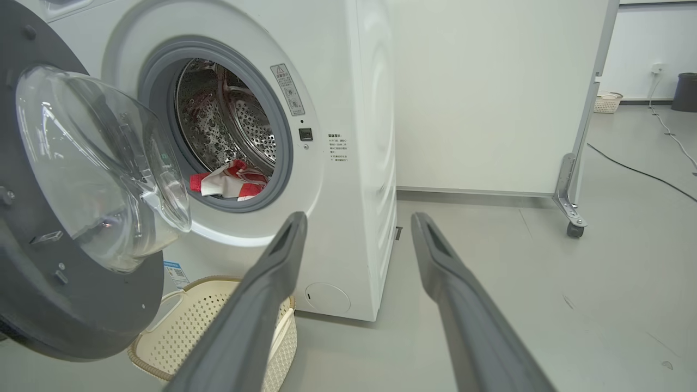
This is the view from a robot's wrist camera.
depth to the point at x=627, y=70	2066 millimetres
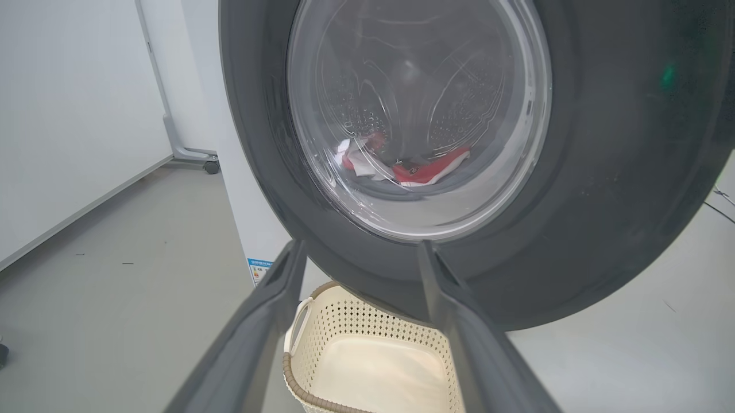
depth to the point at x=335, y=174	432 millimetres
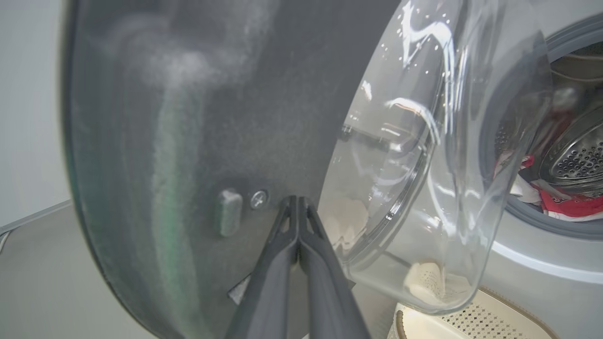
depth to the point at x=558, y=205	389 millimetres
